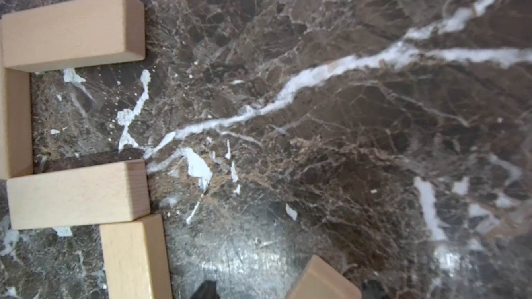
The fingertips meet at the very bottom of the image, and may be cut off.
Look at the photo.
[request] Compute the lateral displacement of the building block at [2, 134] from the center of the fingertips. Give it in centimeters. Tell me briefly.
[reply] Looks like 17.2cm left.
[request] How far must the fingertips go to be at the laid block at [87, 31]? Give it in centimeters. Tell me briefly.
[reply] The laid block at [87, 31] is 15.5cm away.
[request] Based on the wrist camera, what up or down move of the end effector aligns it with the building block at [2, 134]? Give it in centimeters. Tell me briefly.
[reply] A correction of 2.1cm up.
[request] How far away along the pointing direction is the building block at [2, 134] from the gripper fingertips? Give it in centimeters. Tell me briefly.
[reply] 8.1cm forward.
